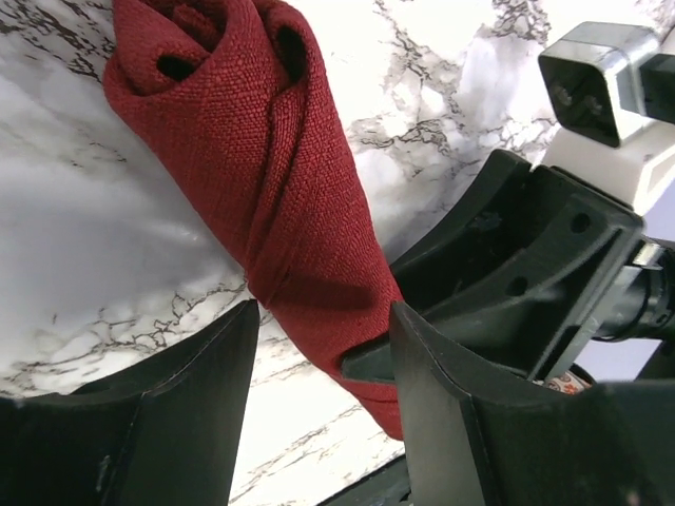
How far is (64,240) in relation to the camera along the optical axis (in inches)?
4.63

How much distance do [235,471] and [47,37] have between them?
0.228 meters

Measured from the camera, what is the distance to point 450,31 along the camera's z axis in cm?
17.9

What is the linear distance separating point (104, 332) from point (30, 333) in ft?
0.070

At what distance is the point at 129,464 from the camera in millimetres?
61

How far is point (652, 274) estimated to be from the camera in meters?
0.194

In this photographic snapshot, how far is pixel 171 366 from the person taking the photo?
87 mm

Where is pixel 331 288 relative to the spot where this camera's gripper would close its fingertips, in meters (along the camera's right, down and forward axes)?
(0.003, -0.008, 0.003)

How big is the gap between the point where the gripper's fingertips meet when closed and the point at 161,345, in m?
0.065

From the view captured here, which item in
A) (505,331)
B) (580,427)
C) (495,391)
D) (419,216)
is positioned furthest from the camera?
(419,216)

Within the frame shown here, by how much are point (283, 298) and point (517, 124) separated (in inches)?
7.69

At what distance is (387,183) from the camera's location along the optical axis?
0.201 m

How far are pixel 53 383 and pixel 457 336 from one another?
150mm

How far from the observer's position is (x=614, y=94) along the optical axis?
153mm

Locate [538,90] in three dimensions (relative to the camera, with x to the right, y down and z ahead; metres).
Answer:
(0.123, -0.104, 0.253)

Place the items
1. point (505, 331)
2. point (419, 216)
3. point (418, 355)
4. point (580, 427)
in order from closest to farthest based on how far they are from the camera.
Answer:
1. point (580, 427)
2. point (418, 355)
3. point (505, 331)
4. point (419, 216)

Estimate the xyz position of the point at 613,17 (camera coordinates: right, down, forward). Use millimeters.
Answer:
(182, -161, 273)

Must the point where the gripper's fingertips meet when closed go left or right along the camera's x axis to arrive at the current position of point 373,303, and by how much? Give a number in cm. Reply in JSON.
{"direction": "right", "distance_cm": 2.0}

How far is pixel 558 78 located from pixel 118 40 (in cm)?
16.7

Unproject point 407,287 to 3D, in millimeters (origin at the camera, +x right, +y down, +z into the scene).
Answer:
(34, 15, 209)

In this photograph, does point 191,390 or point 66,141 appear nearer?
point 191,390

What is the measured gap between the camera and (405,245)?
240mm

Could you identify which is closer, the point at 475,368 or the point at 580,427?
the point at 580,427

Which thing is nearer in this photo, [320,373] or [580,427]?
[580,427]

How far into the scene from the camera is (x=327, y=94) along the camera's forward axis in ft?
0.375

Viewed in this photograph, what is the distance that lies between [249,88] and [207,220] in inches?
1.90

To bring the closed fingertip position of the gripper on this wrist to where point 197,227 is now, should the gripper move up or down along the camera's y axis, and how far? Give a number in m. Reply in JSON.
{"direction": "up", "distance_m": 0.030}
